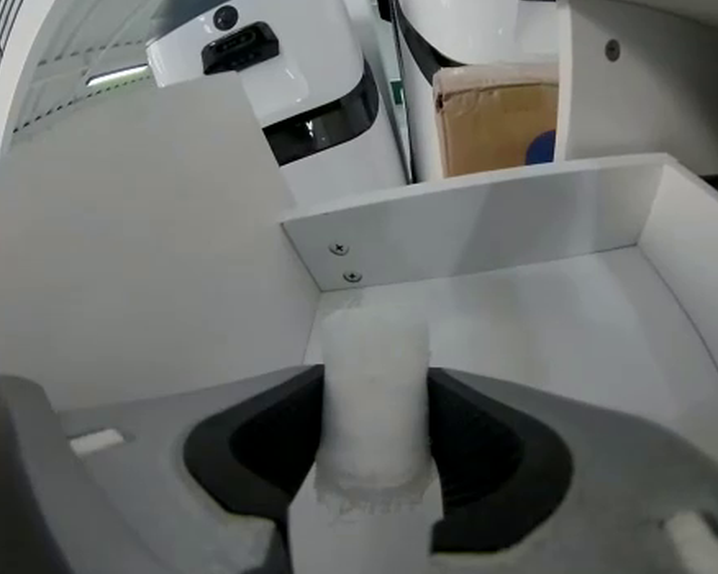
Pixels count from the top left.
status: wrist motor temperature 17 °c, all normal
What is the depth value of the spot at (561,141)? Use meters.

0.120m

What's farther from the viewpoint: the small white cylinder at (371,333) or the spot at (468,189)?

The spot at (468,189)

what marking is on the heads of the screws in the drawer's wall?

they have a cross-shaped slot on them.

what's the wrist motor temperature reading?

17 °c

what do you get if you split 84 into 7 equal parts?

each part is 12.

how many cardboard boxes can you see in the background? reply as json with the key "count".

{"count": 1}

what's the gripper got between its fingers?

it's holding a whitish, roughly cylindrical object.

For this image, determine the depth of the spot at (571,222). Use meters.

0.135m

